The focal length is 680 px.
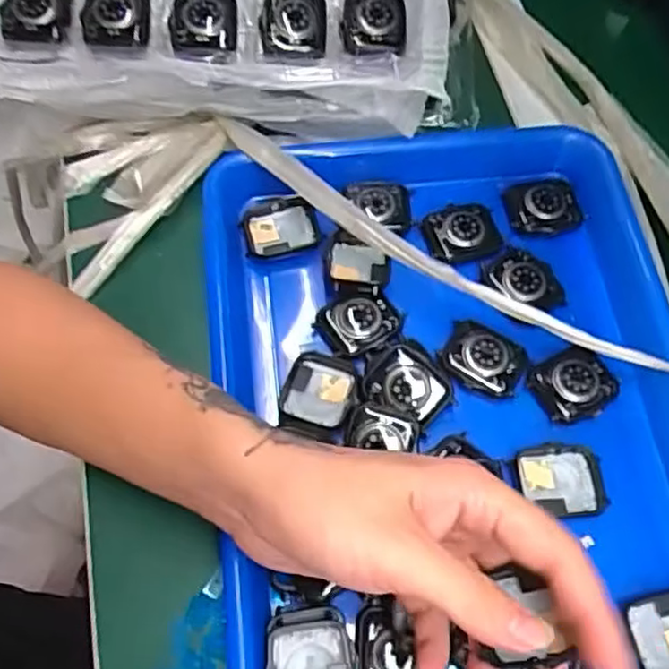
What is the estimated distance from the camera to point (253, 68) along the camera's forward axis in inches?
15.62

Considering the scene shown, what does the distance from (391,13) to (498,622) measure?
1.108 ft

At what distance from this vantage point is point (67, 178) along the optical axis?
1.429 feet

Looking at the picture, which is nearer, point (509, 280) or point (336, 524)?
point (336, 524)

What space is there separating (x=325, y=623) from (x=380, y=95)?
292mm

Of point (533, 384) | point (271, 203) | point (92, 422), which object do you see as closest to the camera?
point (92, 422)

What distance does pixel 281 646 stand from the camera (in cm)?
30.6

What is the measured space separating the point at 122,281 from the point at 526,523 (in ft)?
1.189

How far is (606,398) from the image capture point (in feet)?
1.221

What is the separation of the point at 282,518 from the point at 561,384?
198 millimetres

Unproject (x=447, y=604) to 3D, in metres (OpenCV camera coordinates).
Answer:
(0.038, 0.092, 0.228)

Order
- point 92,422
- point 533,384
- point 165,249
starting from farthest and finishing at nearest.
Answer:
point 165,249
point 533,384
point 92,422

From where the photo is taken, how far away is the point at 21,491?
0.866 m

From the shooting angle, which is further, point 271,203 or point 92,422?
point 271,203

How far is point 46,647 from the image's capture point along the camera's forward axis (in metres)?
0.411

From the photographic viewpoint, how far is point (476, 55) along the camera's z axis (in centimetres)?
49.0

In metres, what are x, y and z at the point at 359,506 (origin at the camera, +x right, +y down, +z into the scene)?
(0.009, 0.061, 0.239)

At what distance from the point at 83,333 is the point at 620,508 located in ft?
0.943

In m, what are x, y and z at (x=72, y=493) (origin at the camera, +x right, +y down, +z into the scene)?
(-0.353, 0.215, 0.892)

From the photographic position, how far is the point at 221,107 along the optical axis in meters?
0.423

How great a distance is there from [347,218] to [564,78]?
22.6 cm

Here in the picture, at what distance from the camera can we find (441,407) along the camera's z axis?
14.22 inches

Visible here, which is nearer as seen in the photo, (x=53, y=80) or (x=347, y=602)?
(x=347, y=602)
